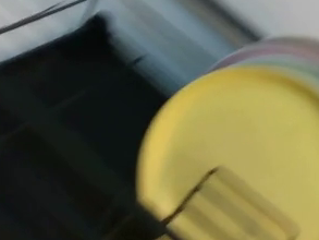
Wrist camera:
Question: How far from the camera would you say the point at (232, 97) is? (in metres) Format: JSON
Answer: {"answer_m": 0.499}

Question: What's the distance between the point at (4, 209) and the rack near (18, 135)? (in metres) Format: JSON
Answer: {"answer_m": 0.078}

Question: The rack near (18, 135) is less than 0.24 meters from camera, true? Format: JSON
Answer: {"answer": false}

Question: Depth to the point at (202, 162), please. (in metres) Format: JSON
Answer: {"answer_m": 0.523}

